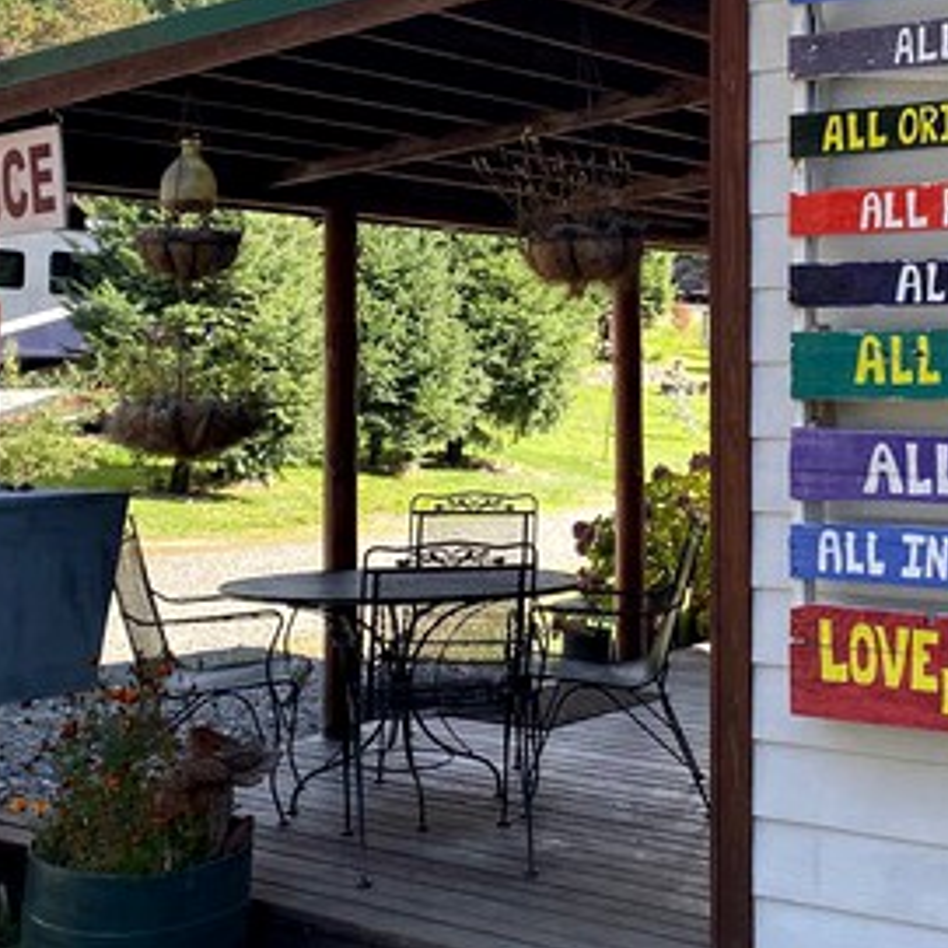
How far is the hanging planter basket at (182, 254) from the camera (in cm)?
547.7
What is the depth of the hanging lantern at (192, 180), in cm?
530.5
